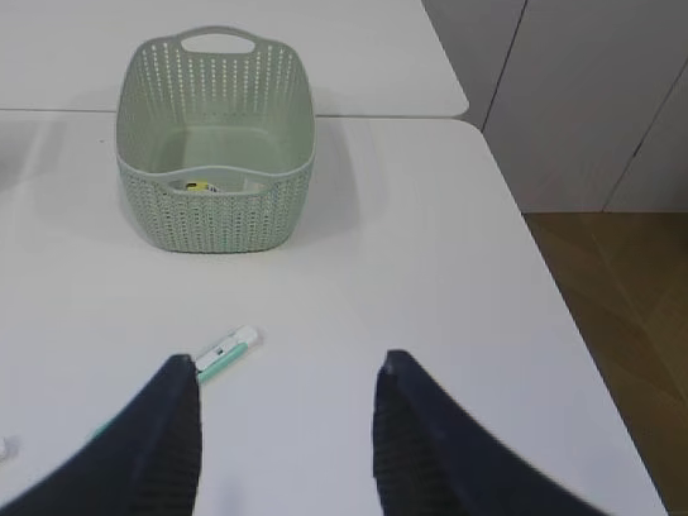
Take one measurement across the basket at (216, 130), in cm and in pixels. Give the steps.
Actual size ~ 15.7 cm
Edges: (116, 139), (314, 139)
Size in the image = 314 - 116 = 198 px
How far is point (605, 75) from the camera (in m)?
1.35
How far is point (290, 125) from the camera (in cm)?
58.9
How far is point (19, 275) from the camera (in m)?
0.48
